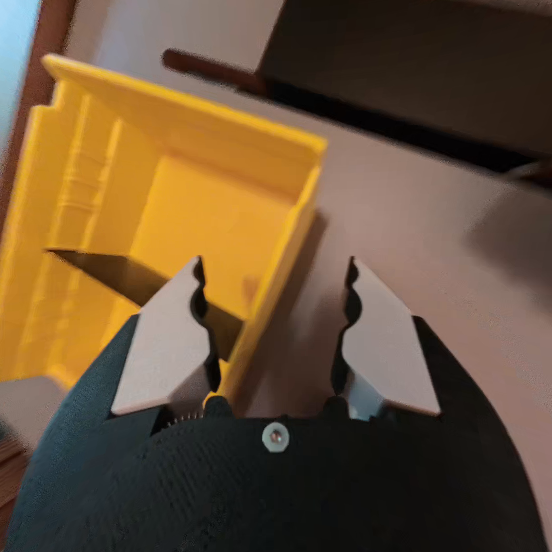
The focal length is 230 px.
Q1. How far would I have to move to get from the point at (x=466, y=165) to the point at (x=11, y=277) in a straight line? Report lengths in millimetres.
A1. 385

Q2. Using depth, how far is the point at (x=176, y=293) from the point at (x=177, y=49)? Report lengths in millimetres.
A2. 300

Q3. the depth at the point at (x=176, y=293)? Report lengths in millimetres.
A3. 97

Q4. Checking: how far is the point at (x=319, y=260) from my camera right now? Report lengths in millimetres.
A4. 215

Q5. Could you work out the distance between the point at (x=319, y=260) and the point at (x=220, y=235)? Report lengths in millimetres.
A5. 105

